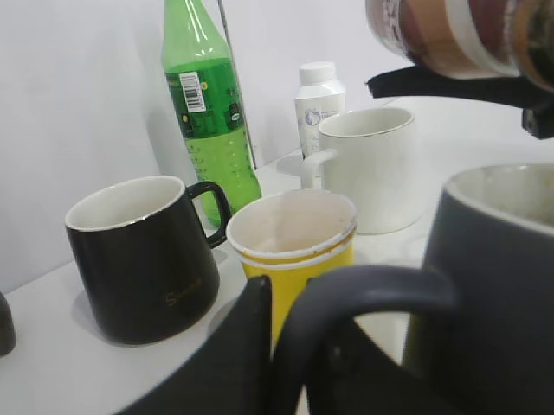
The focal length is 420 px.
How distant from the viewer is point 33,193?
38.6 centimetres

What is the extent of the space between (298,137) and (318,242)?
0.382m

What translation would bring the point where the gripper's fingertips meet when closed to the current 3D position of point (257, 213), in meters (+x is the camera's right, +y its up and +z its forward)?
(-0.014, 0.020, 0.128)

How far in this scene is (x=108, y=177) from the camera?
16.95 inches

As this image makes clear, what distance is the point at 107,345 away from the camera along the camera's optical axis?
29.2 cm

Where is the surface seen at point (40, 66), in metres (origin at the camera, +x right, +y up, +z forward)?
(-0.205, 0.110, 0.372)

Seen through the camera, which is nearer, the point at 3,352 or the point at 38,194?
the point at 3,352

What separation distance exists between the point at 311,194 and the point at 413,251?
0.121 m

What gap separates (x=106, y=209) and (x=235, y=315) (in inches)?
9.74

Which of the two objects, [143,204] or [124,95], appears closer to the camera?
[143,204]

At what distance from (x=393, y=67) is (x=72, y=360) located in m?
0.658

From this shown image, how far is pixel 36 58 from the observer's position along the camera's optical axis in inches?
14.53

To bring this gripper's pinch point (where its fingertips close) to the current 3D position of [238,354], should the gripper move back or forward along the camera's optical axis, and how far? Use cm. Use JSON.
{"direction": "back", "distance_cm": 4.2}

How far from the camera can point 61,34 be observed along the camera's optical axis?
378 millimetres

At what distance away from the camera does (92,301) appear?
11.32 inches

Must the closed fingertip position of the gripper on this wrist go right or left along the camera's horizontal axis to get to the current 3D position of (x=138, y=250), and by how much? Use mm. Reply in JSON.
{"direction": "left", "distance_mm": 87}

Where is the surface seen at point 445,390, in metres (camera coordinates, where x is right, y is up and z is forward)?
(0.034, -0.040, 0.086)

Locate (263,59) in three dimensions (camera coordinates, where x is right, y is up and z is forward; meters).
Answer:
(-0.018, 0.170, 0.541)

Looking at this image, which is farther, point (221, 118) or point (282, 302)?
point (221, 118)

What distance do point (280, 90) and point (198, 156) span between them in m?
0.220

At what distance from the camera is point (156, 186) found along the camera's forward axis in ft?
1.053

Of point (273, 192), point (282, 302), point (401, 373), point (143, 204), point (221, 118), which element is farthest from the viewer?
point (273, 192)

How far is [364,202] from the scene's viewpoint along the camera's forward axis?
0.352 m

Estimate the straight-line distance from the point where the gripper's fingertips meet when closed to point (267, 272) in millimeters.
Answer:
88

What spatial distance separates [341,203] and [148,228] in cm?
11.8

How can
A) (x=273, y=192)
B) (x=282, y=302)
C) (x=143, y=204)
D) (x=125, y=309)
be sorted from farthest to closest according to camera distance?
1. (x=273, y=192)
2. (x=143, y=204)
3. (x=125, y=309)
4. (x=282, y=302)

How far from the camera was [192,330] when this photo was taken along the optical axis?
28.7 centimetres
